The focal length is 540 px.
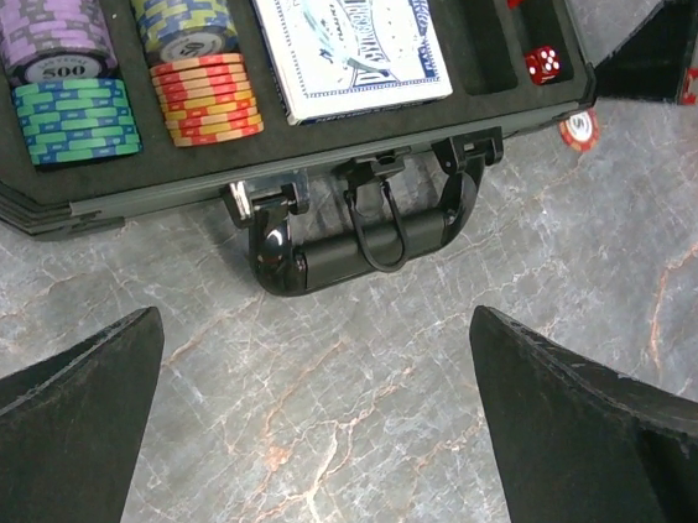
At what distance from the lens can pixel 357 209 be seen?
0.276m

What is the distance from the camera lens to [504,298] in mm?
345

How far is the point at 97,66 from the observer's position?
201mm

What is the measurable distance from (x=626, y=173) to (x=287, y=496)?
1.115 feet

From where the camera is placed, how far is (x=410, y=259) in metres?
0.303

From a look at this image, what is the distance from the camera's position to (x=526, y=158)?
0.371m

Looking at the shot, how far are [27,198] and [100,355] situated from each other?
0.364 ft

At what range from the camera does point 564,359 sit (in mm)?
105

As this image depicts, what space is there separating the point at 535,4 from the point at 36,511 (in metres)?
0.363

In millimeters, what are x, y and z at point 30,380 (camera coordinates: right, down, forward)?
(-56, 21, 91)

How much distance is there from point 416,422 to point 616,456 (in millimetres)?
233

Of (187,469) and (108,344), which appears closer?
(108,344)

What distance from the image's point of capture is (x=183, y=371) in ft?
0.821

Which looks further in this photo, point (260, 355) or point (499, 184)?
point (499, 184)

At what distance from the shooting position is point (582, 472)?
0.089 meters

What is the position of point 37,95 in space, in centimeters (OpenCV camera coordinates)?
(-10.9, -5.8, 18.0)

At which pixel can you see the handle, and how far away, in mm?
(364, 234), 279 mm

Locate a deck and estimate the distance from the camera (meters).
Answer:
(353, 37), 0.242 meters

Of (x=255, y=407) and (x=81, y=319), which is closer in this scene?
(x=81, y=319)
